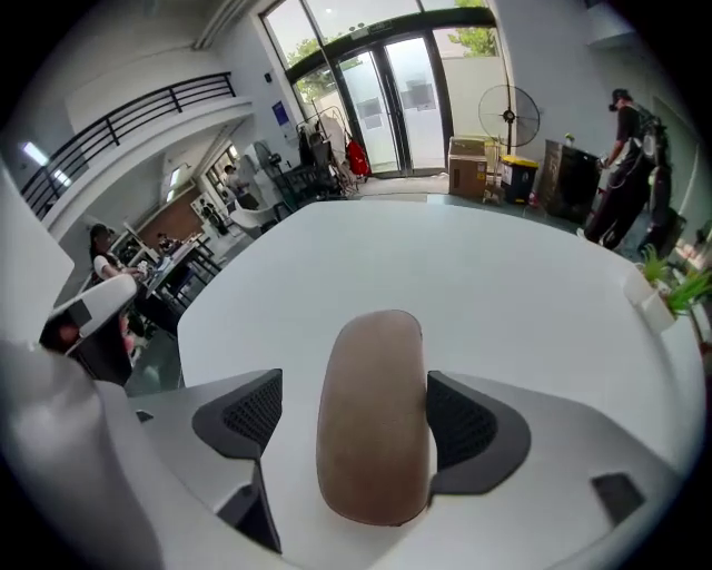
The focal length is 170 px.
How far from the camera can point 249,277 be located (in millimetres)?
352

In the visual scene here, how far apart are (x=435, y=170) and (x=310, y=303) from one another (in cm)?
329.6

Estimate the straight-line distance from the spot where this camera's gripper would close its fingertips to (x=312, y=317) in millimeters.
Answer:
141

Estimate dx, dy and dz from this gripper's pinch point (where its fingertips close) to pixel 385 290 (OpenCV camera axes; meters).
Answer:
(0.053, -0.052, 0.128)

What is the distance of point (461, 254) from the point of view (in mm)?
242

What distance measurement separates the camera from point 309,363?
19.3cm

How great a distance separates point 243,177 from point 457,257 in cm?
483.8

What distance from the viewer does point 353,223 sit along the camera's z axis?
38.1cm

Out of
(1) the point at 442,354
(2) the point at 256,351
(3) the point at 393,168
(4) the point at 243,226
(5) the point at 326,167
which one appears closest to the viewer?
(1) the point at 442,354

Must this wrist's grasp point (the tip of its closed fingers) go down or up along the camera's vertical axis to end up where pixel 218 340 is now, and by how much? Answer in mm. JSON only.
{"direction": "down", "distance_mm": 40}

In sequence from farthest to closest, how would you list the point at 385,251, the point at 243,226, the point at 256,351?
the point at 243,226 → the point at 385,251 → the point at 256,351

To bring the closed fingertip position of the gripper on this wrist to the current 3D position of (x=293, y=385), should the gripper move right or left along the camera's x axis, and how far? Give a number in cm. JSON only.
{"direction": "left", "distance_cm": 6.5}

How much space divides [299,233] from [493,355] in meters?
0.46

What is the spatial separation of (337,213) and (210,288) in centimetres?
40.6

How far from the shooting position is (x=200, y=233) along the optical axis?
176.16 inches

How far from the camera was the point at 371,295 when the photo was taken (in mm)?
234

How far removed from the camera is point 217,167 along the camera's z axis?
3.67 m

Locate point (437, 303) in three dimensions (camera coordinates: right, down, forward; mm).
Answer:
(108, 18, 201)

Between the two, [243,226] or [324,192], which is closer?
[243,226]

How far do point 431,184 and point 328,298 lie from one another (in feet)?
9.48

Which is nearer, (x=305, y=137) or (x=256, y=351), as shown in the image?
(x=256, y=351)

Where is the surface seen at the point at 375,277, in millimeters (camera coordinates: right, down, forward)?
(34, -18, 254)

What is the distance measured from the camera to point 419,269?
244 mm

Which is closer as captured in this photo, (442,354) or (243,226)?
(442,354)

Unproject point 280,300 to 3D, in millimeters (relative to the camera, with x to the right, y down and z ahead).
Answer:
(-125, 18, 277)

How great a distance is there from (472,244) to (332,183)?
8.074ft

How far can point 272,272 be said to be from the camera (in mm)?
339
